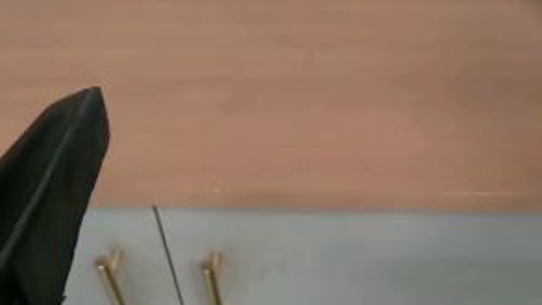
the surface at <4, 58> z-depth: 536 millimetres.
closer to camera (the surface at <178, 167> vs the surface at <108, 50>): The surface at <178, 167>.
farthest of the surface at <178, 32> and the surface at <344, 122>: The surface at <178, 32>.
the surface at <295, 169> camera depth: 426 millimetres.
